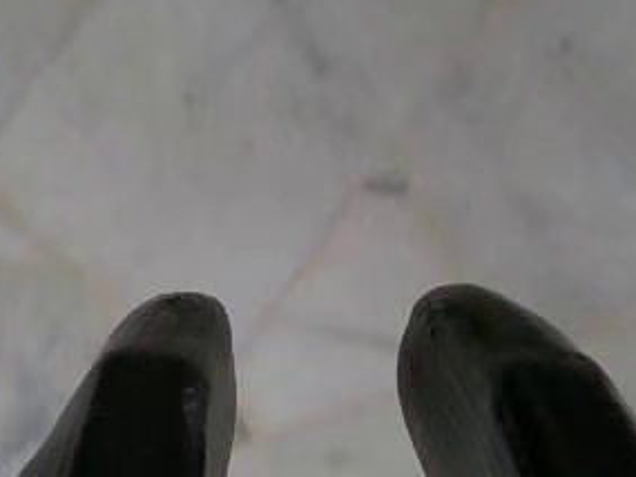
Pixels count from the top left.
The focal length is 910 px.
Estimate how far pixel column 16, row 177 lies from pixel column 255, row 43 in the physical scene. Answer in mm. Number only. 253
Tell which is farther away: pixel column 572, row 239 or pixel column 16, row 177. pixel column 16, row 177
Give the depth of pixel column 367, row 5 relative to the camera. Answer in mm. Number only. 818
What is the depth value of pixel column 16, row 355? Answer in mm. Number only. 791
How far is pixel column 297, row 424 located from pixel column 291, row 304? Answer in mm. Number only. 99
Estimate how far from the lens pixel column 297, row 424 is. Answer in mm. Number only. 720
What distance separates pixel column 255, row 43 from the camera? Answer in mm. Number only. 824
